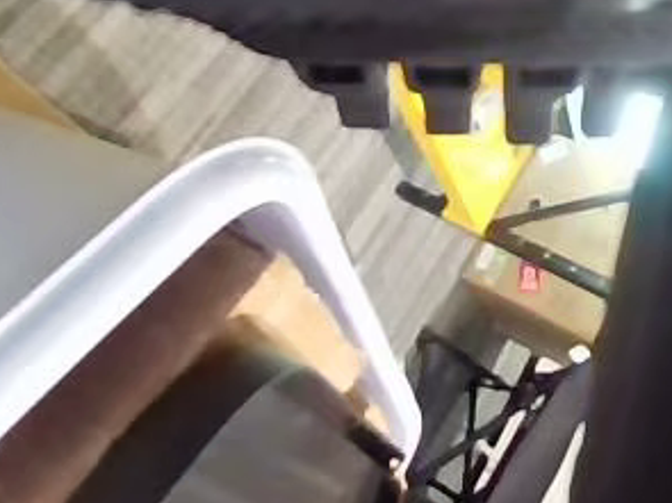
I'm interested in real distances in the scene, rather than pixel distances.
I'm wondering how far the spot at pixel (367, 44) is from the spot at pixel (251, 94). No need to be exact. 109 centimeters
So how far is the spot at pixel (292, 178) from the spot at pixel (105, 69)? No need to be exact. Roughly 63 centimeters in a straight line.
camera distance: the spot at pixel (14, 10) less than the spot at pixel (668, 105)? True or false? false
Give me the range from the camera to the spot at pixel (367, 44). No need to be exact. Roughly 7 centimeters.
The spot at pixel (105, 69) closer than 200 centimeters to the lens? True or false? true
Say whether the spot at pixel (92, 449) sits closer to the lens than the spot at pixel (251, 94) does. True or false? true
